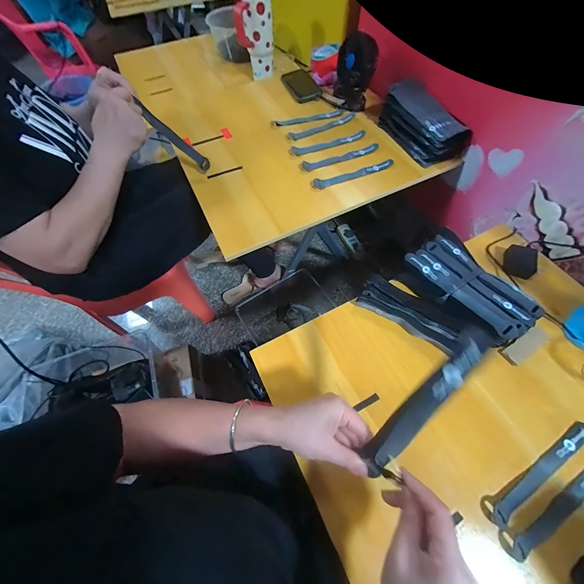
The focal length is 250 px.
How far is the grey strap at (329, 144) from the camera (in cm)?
64.1
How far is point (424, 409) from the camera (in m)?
0.219
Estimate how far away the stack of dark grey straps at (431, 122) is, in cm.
62.2
